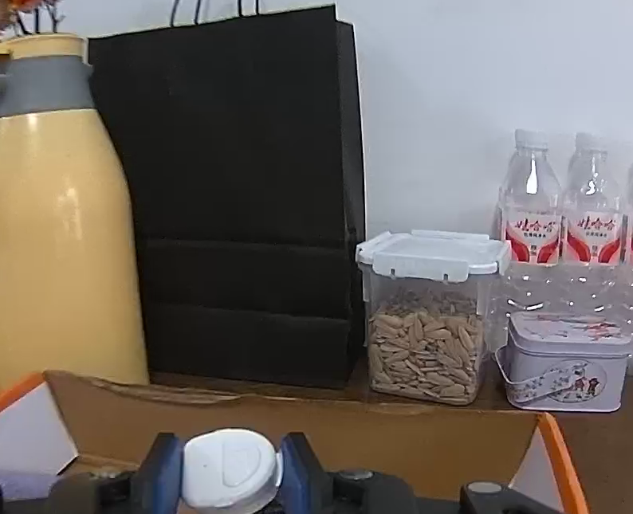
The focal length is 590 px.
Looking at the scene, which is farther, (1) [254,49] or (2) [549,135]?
(2) [549,135]

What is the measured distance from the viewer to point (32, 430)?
34.0 centimetres

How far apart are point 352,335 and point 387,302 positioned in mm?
55

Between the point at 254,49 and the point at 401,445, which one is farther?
the point at 254,49

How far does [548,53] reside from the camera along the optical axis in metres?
0.53

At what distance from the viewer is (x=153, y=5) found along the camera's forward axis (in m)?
0.60

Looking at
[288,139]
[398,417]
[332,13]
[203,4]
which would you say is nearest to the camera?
[398,417]

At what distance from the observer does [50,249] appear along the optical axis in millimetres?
406

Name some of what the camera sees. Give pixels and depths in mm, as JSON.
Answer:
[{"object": "white cap", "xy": [230, 472], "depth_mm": 118}]

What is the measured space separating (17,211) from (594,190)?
0.50 meters

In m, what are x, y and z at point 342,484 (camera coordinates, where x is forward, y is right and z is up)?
(0.101, 0.005, -0.041)

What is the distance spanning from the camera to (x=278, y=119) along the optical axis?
1.590 feet

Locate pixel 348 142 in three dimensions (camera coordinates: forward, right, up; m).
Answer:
(0.501, 0.029, 0.098)

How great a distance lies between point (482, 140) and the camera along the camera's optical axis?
562mm

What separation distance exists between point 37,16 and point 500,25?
435mm

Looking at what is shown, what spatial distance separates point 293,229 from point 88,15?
0.37m

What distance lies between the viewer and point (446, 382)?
1.558 feet

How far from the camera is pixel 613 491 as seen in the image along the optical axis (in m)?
0.34
